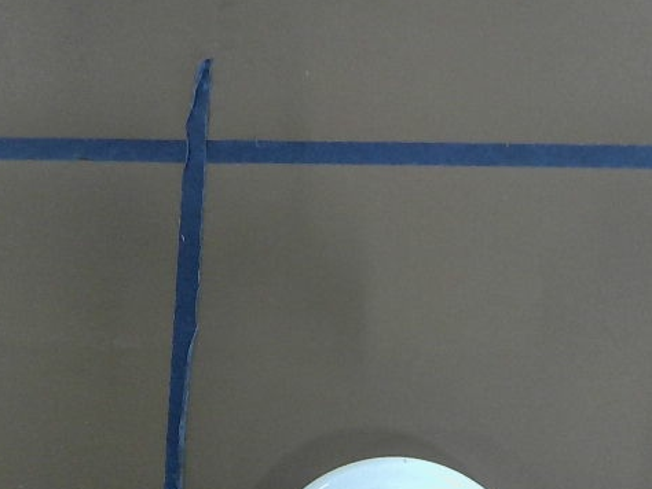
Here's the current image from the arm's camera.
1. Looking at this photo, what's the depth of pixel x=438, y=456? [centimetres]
The depth is 25.0 centimetres.
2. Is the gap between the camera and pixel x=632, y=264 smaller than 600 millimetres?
Yes
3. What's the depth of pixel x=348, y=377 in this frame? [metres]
Its depth is about 0.256 metres.
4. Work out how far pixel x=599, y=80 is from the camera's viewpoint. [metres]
0.257 metres, roughly.
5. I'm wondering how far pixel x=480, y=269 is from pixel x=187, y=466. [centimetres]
approx 14.0 centimetres
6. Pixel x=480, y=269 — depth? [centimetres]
I'd estimate 25.4 centimetres.
